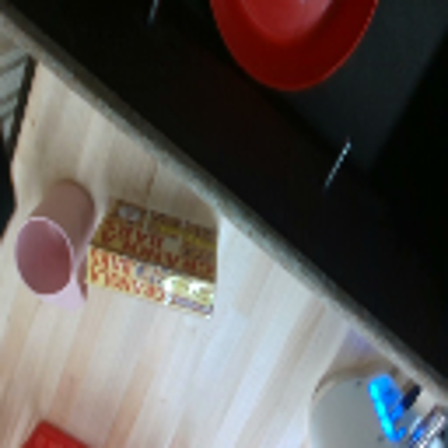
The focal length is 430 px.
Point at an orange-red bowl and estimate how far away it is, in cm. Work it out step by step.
Pixel: (295, 33)
Edges: (225, 45), (355, 45)
Apparent span = 355 - 225 = 130 px
Physical span ≈ 9.1 cm
Distance from the camera = focal length × physical span / apparent span = 430 × 9.1 / 130 = 30.1 cm
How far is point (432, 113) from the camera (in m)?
0.343
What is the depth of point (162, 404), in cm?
64.8
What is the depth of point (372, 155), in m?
0.355
